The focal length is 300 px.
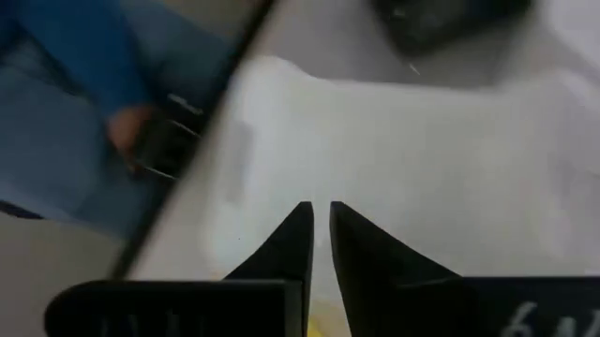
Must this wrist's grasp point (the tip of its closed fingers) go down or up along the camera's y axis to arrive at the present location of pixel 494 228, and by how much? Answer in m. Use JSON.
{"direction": "down", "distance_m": 0.027}

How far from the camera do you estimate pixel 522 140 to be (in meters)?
0.239

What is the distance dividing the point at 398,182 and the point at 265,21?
20.8cm

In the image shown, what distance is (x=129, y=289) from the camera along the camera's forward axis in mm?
33

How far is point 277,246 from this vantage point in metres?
0.071

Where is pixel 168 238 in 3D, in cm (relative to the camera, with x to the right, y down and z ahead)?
(-11.7, 6.3, 27.4)

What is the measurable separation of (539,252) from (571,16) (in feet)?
0.657

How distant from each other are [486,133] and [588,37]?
0.382ft

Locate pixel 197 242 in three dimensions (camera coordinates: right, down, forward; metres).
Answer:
(-0.089, 0.065, 0.268)

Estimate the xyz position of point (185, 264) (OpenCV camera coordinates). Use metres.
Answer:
(-0.099, 0.084, 0.265)

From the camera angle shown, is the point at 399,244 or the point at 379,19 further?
the point at 379,19

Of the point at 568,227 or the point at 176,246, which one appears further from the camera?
the point at 176,246

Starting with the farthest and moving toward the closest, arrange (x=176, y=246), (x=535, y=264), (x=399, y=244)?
(x=176, y=246) > (x=535, y=264) > (x=399, y=244)

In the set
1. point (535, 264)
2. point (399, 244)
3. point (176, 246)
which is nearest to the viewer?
point (399, 244)

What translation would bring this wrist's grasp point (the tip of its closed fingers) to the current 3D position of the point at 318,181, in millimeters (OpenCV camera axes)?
(7, -8, 152)

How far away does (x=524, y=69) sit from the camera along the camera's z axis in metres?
0.251

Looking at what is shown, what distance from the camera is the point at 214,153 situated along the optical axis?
285 millimetres

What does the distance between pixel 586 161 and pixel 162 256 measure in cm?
35.1

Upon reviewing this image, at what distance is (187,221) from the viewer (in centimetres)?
27.4

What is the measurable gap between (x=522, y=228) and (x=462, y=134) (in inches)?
3.29

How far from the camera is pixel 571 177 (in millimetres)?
226

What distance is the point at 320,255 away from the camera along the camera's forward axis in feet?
0.809

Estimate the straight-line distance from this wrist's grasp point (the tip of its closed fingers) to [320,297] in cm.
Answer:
15.4

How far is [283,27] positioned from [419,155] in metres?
0.182

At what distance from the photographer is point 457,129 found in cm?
25.0

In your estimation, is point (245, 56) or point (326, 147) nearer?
point (326, 147)

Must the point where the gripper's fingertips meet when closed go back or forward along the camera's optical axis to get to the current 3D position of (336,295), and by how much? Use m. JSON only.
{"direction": "forward", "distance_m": 0.128}
